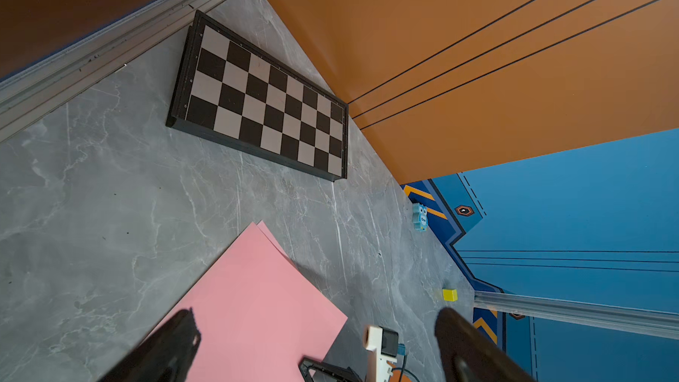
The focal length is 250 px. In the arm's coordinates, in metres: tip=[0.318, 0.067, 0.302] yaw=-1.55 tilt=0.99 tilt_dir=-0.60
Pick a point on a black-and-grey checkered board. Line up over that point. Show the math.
Black-and-grey checkered board: pixel (265, 101)
Spot straight below the gripper: (159, 277)
Gap right in the image ≈ 0.104 m
Gap up in the image ≈ 0.245 m
Image right, in the arm's axes = (cos(yaw), sin(yaw)) = (cos(-1.55), sin(-1.55)) = (0.021, -1.000)
Image up, in the arm's axes = (-sin(yaw), cos(yaw)) = (1.000, 0.021)
Move = gap right × image right + gap up × image up = 0.104 × (0.021, -1.000) + 0.245 × (1.000, 0.021) = (0.247, -0.099) m
New position = tip + move = (0.318, 0.067) + (0.247, -0.099) = (0.565, -0.032) m
Distance to move = √(0.247² + (-0.099)²) = 0.266 m
Already lined up (within 0.02 m)? 0.266 ≥ 0.02, so no
